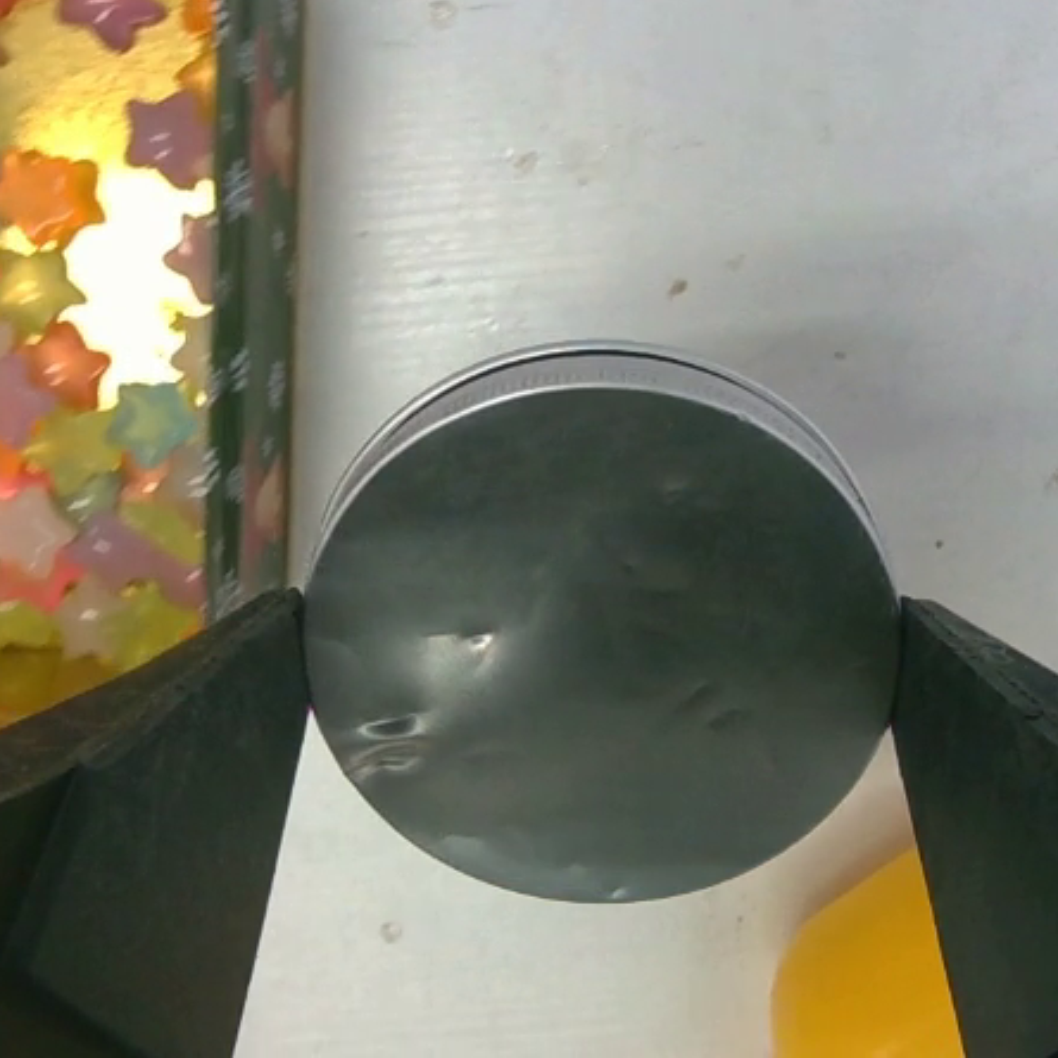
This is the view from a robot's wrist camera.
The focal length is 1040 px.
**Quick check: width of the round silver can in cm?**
Roughly 7.7cm

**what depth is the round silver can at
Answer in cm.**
Roughly 13.3cm

